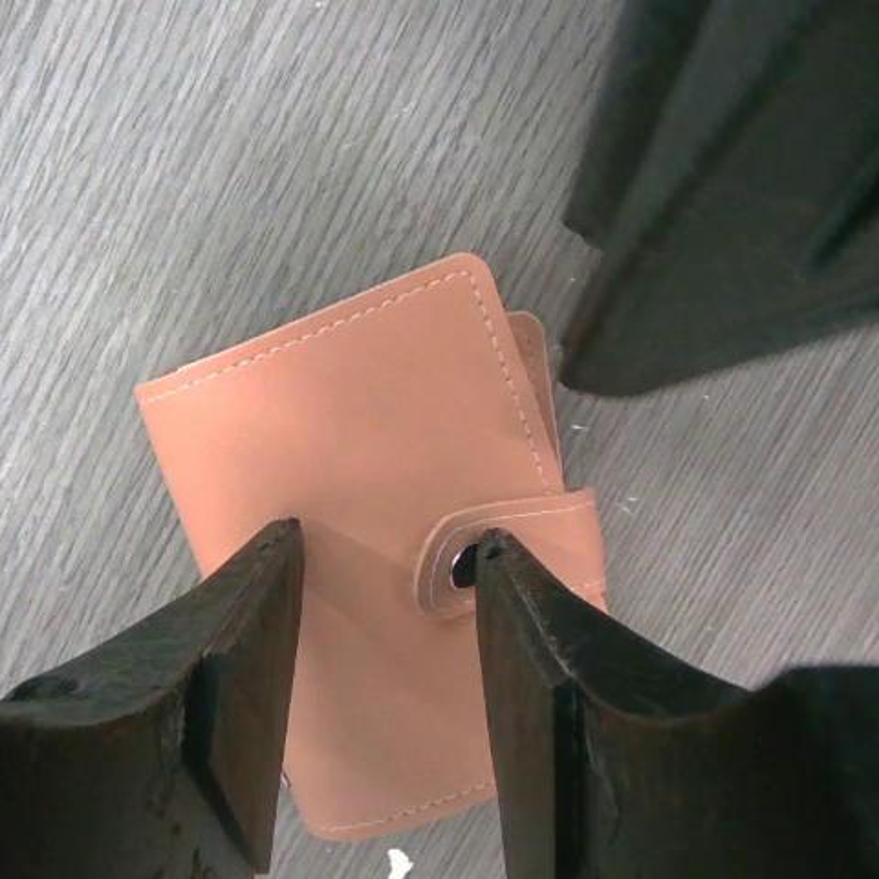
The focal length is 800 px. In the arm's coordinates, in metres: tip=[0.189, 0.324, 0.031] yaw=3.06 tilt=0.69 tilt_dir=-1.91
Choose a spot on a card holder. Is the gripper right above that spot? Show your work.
Card holder: pixel (363, 425)
Going straight down, the gripper lands at: (384, 545)
Error right in the image ~ -0.004 m
Error up in the image ~ 0.023 m
Image right, in the arm's axes = (cos(yaw), sin(yaw)) = (cos(3.06), sin(3.06)) = (-0.997, 0.082)
Image up, in the arm's axes = (-sin(yaw), cos(yaw)) = (-0.082, -0.997)
Move = error right * image right + error up * image up = -0.004 * (-0.997, 0.082) + 0.023 * (-0.082, -0.997) = (0.002, -0.023) m
Goal = tip + move = (0.189, 0.324) + (0.002, -0.023) = (0.191, 0.301) m
Distance to move = sqrt(0.002**2 + (-0.023)**2) = 0.023 m
Lined up (within 0.02 m)? 0.023 >= 0.02, so no
